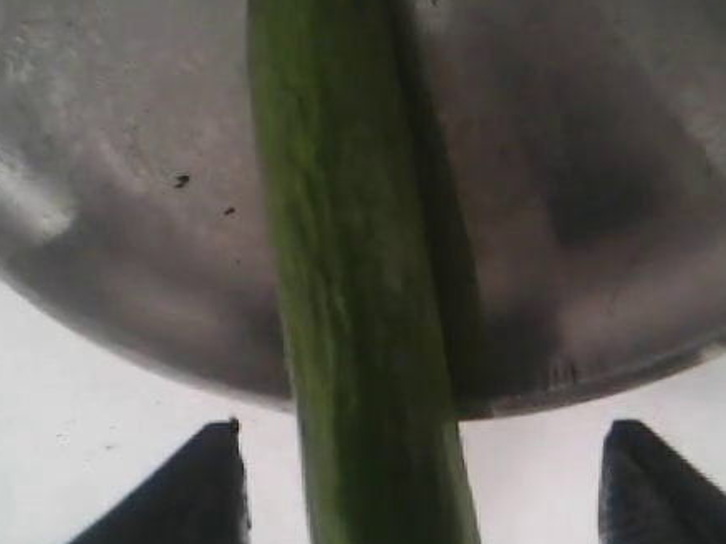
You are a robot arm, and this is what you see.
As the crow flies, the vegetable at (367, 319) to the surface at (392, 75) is five centimetres.
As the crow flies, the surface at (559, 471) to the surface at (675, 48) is nine centimetres.
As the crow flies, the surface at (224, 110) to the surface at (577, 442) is eleven centimetres.
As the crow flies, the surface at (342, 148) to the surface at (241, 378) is six centimetres.
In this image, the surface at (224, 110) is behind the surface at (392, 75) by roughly three centimetres.
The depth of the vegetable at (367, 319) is fifteen centimetres.
